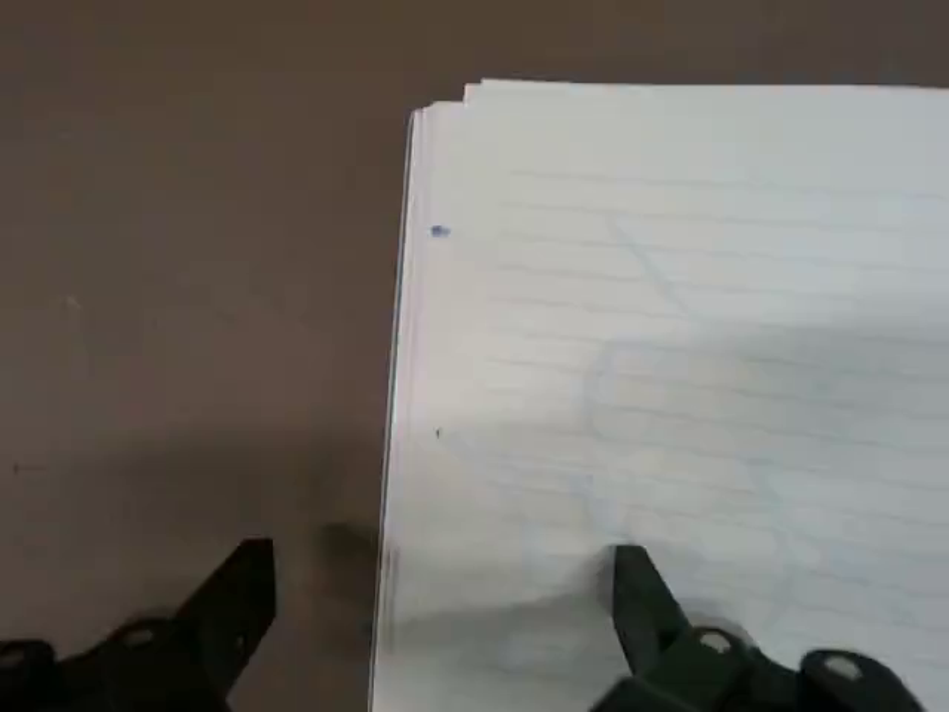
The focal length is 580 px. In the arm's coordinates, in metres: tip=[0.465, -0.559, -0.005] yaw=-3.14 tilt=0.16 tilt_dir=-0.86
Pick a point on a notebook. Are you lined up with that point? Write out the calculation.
Notebook: at (670, 344)
Where the gripper would land: (446, 550)
Offset right in the picture ≈ 0.058 m
Offset up in the picture ≈ 0.055 m
Picture right, in the arm's axes = (cos(yaw), sin(yaw)) = (cos(-3.14), sin(-3.14)) = (-1.000, -0.002)
Picture up, in the arm's axes = (-sin(yaw), cos(yaw)) = (0.002, -1.000)
Move = offset right × picture right + offset up × picture up = 0.058 × (-1.000, -0.002) + 0.055 × (0.002, -1.000) = (-0.058, -0.055) m
Goal = tip + move = (0.465, -0.559) + (-0.058, -0.055) = (0.407, -0.614) m
Length of the move = √((-0.058)² + (-0.055)²) = 0.080 m
Lined up (within 0.02 m)? 0.080 ≥ 0.02, so no
